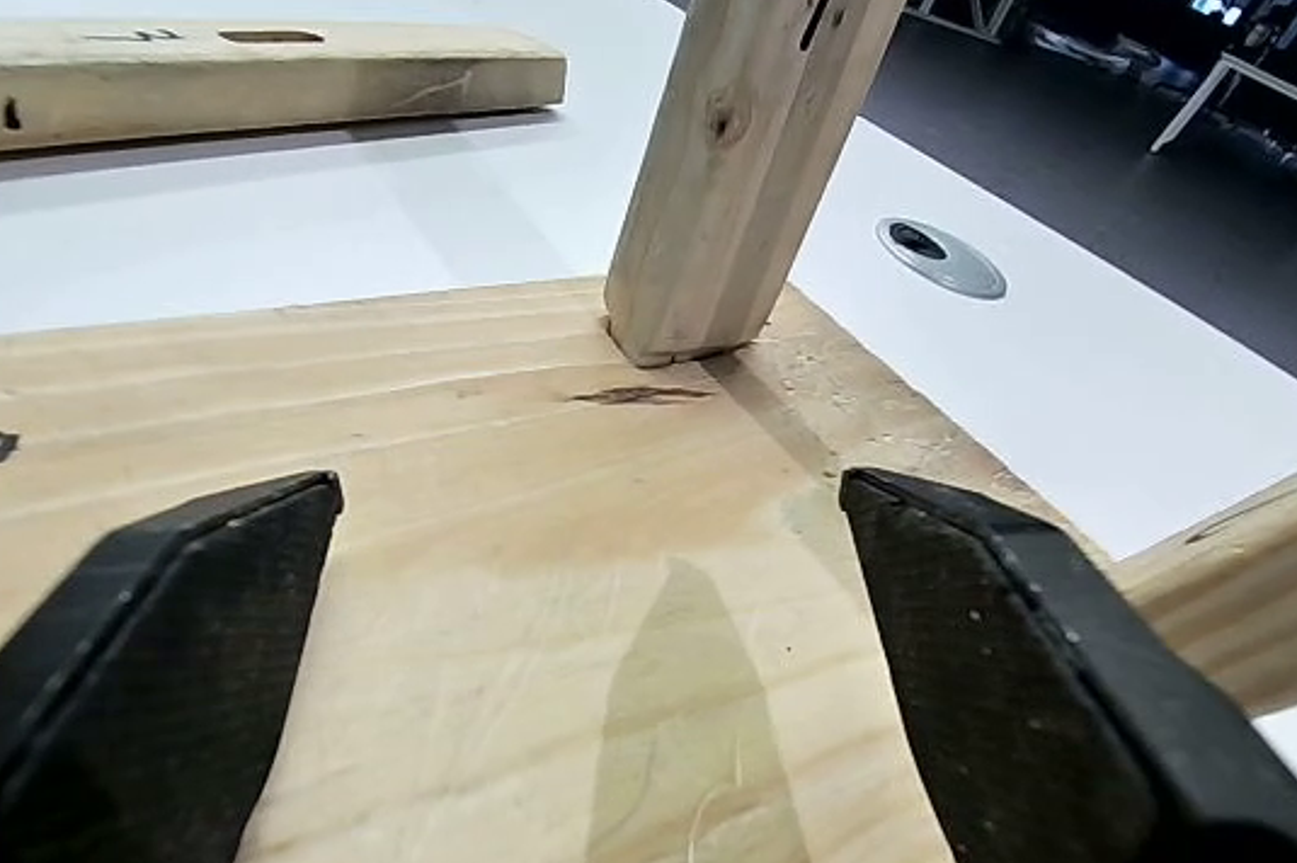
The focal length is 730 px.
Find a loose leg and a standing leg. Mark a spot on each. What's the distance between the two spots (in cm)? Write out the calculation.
Loose leg: pixel (183, 73), depth: about 18.5 cm
Standing leg: pixel (779, 73), depth: about 13.4 cm
Difference across the image: about 13.8 cm
Depth difference = 18.5 - 13.4 = 5.1 cm
Distance = sqrt(difference across the image^2 + depth difference^2) = sqrt(13.8^2 + 5.1^2) = 14.7 cm
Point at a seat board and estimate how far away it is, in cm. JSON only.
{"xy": [498, 536], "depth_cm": 12.3}
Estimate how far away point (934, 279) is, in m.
0.274
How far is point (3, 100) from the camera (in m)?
0.162
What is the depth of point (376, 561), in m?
0.113
